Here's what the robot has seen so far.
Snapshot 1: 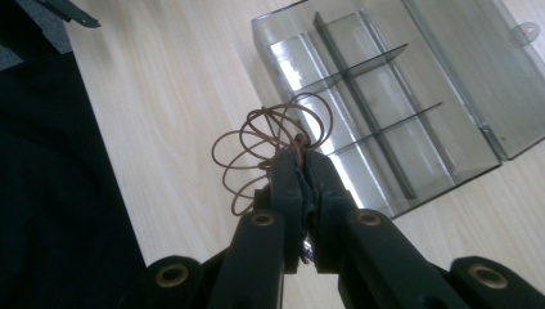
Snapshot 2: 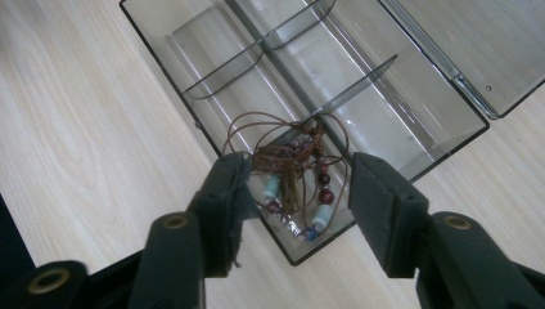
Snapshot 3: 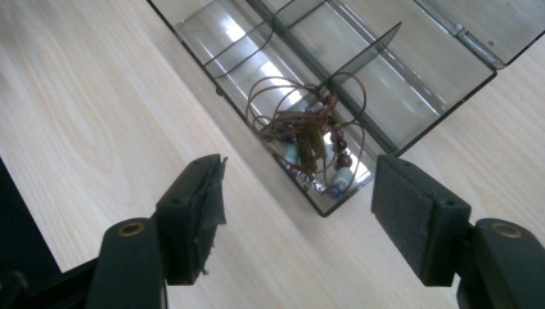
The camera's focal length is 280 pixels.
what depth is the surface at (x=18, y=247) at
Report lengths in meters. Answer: 0.202
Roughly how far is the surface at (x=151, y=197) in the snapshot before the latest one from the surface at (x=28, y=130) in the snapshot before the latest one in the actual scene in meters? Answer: 0.112
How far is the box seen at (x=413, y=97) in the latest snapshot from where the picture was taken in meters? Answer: 0.195
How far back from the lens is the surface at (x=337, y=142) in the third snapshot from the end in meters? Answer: 0.250
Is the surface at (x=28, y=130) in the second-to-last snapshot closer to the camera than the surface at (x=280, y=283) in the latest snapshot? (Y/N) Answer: N
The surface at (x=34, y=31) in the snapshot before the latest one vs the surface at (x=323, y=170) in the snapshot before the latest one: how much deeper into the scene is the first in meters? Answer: 0.042
